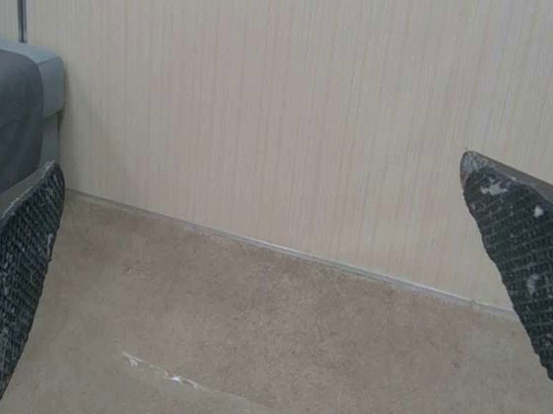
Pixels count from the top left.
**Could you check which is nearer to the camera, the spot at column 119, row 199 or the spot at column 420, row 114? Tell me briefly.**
That's the spot at column 420, row 114.

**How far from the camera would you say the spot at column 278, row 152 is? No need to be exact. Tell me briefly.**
The spot at column 278, row 152 sits about 106 cm away.

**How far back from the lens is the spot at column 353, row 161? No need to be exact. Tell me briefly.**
The camera is 104 cm from the spot at column 353, row 161.

